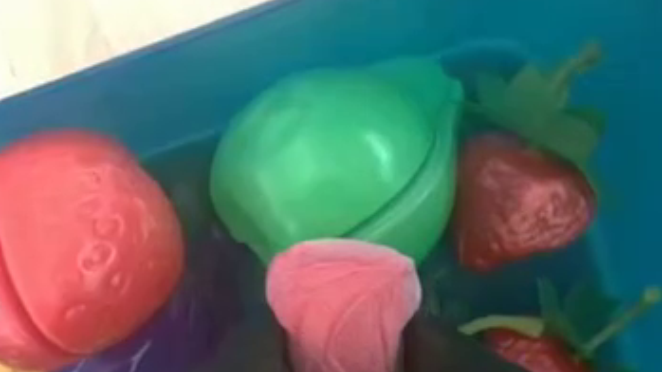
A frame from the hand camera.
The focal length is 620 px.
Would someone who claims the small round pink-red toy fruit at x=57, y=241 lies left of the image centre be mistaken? No
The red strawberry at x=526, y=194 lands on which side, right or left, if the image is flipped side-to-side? Left
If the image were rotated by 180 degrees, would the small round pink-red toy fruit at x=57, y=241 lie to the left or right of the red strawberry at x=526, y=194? Right
